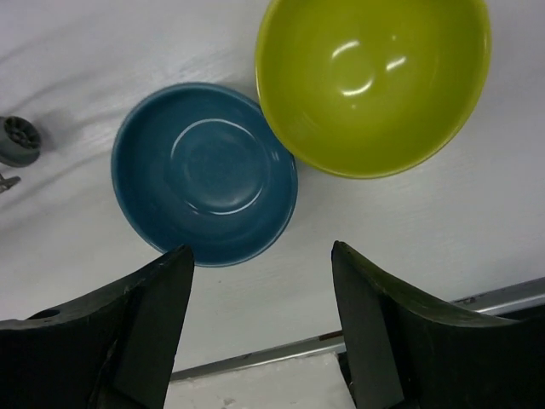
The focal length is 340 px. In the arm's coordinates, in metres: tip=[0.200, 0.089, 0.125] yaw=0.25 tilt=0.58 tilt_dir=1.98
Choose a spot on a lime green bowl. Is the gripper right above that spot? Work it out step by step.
Lime green bowl: pixel (370, 83)
Where the gripper would land: (278, 201)
Error right in the image ≈ 0.056 m
Error up in the image ≈ 0.072 m
Image right, in the arm's axes = (cos(yaw), sin(yaw)) = (cos(0.25), sin(0.25)) = (0.969, 0.247)
Image up, in the arm's axes = (-sin(yaw), cos(yaw)) = (-0.247, 0.969)
Move = error right * image right + error up * image up = 0.056 * (0.969, 0.247) + 0.072 * (-0.247, 0.969) = (0.036, 0.084) m
Target = tip + move = (0.200, 0.089) + (0.036, 0.084) = (0.236, 0.173) m
Distance to move = sqrt(0.036^2 + 0.084^2) = 0.091 m
Lined up (within 0.02 m)? 0.091 >= 0.02, so no
